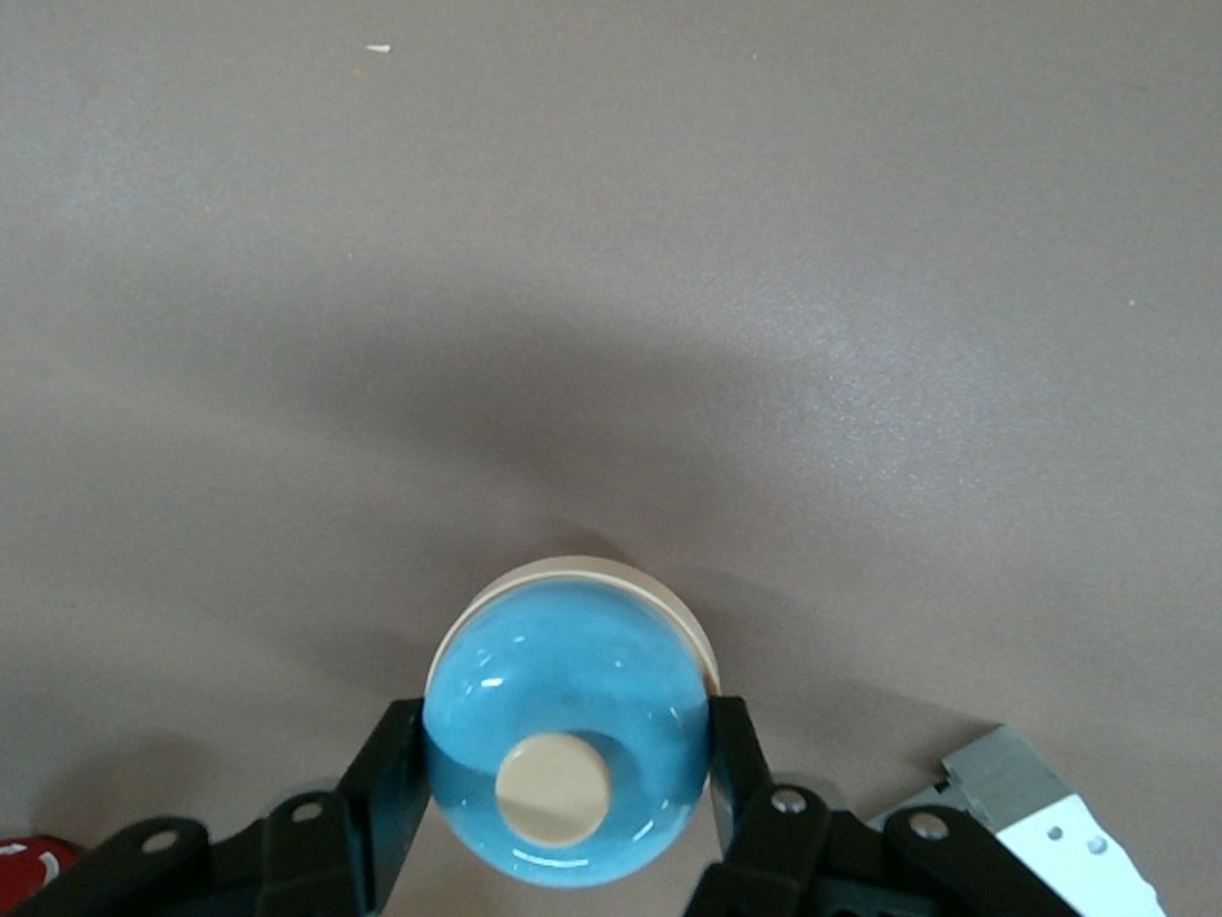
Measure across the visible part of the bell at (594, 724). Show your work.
Real span ~ 5.5 cm
Edges: (424, 704), (706, 738)
Span in pixels = sqrt((706 - 424)**2 + (738 - 704)**2) = 284 px
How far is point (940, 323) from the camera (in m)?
0.18
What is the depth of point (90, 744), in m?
0.22
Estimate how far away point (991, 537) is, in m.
0.19
